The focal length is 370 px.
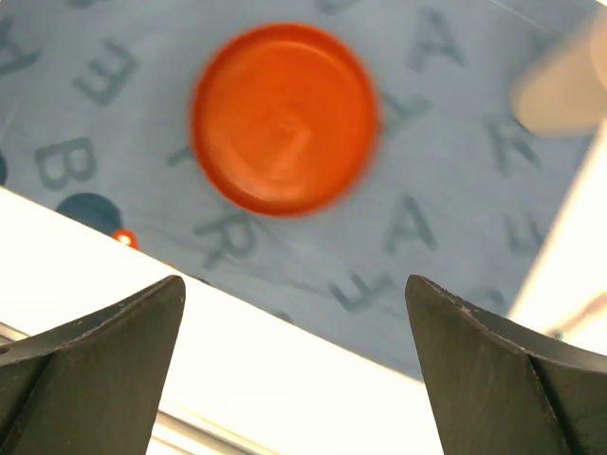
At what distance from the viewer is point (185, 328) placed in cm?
37.5

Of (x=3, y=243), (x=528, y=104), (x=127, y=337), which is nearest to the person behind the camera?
(x=127, y=337)

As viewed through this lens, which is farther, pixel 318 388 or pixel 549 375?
pixel 318 388

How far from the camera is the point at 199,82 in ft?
1.108

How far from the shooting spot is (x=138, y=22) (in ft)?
1.149

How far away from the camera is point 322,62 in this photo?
1.145 ft

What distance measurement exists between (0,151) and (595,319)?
2.038 ft

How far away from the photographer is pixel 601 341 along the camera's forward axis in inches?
15.00

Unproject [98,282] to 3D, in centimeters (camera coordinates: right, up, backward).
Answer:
(-20.6, -5.2, -37.0)

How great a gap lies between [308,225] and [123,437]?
27.9 centimetres

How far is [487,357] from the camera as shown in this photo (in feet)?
0.284

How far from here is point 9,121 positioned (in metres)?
0.357

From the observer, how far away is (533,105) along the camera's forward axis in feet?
1.070

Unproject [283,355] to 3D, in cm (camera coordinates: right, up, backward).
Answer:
(-2.1, -12.7, -37.8)

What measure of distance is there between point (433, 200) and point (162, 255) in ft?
0.894

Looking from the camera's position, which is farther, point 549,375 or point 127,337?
point 127,337

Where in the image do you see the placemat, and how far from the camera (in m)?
(446, 238), 0.368 m

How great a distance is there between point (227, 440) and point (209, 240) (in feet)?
0.694
